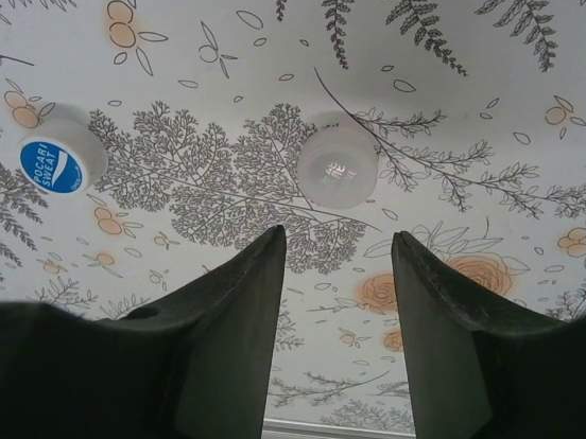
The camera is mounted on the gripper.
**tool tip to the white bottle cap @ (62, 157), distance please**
roughly 0.114 meters

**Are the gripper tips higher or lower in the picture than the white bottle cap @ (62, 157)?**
lower

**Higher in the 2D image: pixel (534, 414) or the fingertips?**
the fingertips

